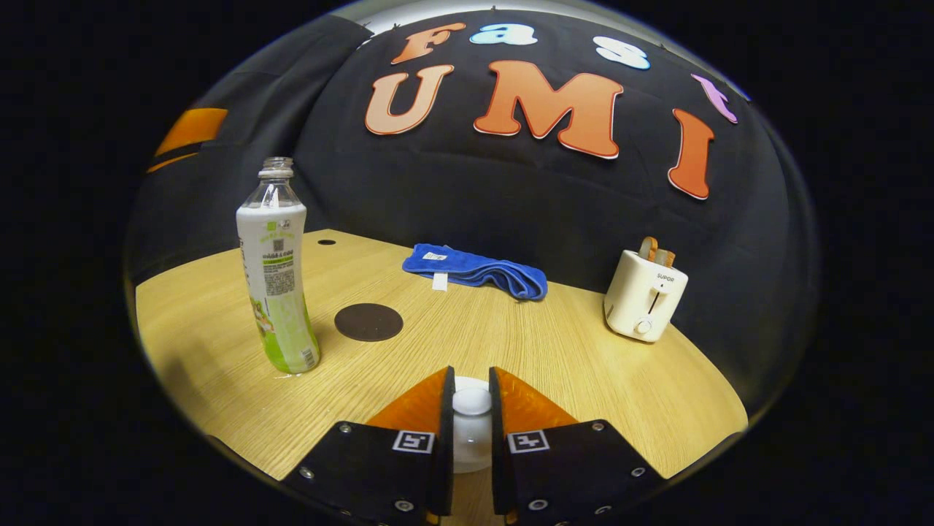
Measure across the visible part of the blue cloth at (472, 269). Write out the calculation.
Physical span ≈ 30.7 cm
Opposite edges: (411, 255), (547, 288)
Span in the image = √((547 - 411)² + (288 - 255)²) = 140 px
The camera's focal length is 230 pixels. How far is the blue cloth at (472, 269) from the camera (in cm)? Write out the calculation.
Distance = focal length × physical span / span in the image = 230 × 30.7 / 140 = 50.4 cm
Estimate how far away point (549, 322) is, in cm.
36.5
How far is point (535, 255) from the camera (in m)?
0.54
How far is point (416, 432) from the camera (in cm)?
6.7
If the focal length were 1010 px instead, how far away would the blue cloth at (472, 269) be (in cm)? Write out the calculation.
Distance = focal length × physical span / span in the image = 1010 × 30.7 / 140 = 221.5 cm
